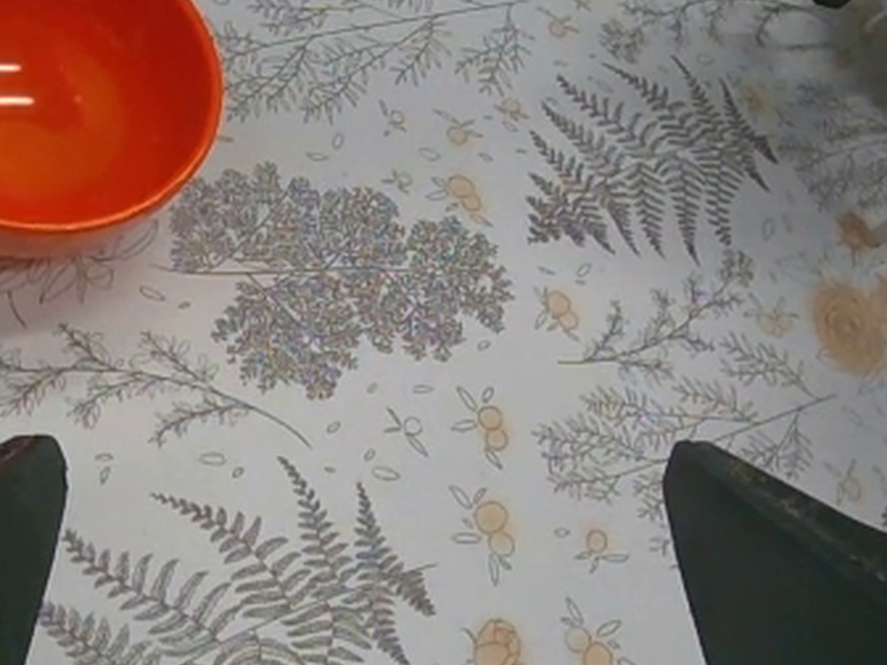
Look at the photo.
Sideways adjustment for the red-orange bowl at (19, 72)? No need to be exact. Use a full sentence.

The side-to-side move that centers the gripper on the red-orange bowl at (19, 72) is 4 inches to the left.

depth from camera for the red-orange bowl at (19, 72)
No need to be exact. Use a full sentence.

Measured from the camera, the red-orange bowl at (19, 72) is 13 inches away.

